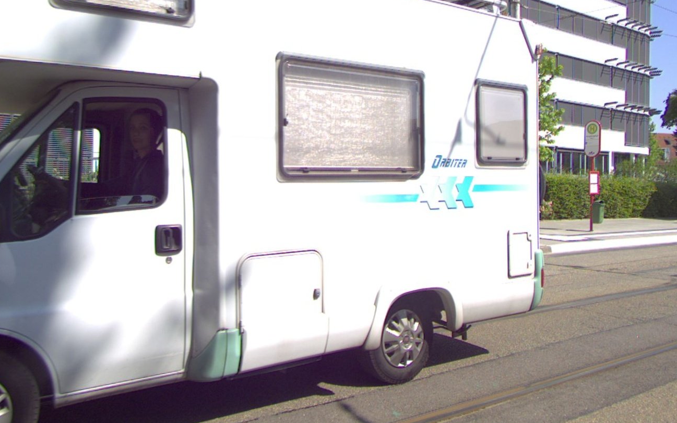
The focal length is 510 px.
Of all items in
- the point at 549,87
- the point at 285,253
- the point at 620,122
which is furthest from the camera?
the point at 620,122

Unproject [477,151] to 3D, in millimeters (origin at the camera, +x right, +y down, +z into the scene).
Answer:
(1110, -471, 4288)

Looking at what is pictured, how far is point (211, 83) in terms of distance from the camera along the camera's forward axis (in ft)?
9.28

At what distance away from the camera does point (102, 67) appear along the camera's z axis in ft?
8.13

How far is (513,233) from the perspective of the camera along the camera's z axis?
180 inches

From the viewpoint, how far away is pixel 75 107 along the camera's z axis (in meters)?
3.40

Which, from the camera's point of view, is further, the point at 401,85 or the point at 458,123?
the point at 458,123

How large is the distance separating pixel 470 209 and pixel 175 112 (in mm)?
2438

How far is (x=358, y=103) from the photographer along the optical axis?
3.61m

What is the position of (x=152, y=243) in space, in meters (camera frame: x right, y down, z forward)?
(-1.05, 0.18, 2.82)

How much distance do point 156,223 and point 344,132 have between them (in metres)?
1.35

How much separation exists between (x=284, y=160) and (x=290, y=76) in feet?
1.66

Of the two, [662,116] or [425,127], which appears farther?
[662,116]

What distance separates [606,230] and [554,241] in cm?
1466

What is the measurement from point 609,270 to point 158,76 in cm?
975

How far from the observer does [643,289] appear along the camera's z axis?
27.4ft

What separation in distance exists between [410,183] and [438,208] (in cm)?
36

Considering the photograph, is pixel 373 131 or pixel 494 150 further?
pixel 494 150

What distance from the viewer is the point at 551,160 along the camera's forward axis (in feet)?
15.9

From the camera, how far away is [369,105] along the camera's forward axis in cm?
363

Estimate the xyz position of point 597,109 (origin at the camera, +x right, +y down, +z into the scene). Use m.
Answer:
(19.07, -7.36, 40.26)

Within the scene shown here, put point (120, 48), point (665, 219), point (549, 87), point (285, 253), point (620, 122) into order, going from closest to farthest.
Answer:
point (120, 48), point (285, 253), point (549, 87), point (665, 219), point (620, 122)

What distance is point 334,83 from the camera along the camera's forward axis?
11.0 feet
